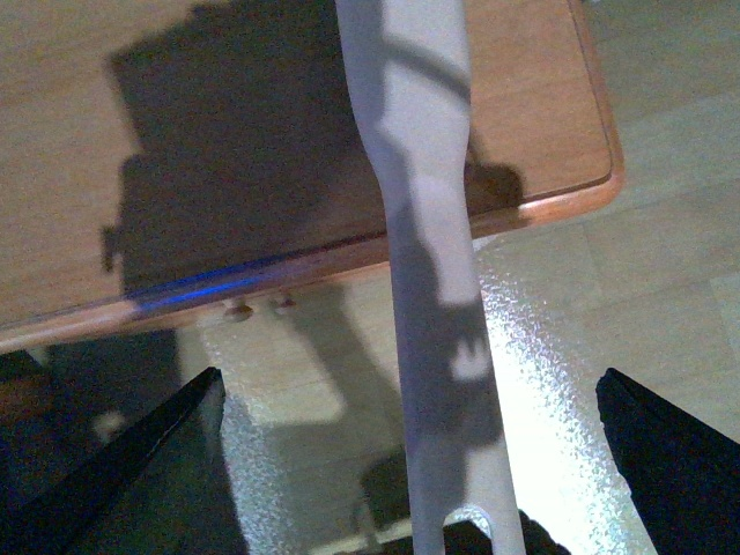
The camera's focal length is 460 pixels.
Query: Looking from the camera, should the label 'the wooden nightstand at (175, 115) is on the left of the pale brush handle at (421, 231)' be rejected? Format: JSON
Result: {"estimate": "no"}
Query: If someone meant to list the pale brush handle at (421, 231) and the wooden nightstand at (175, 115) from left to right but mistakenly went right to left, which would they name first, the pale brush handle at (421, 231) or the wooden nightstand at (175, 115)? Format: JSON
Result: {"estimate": "the pale brush handle"}
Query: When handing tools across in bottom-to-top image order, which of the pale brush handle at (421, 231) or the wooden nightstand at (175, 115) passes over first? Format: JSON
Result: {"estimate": "the pale brush handle"}
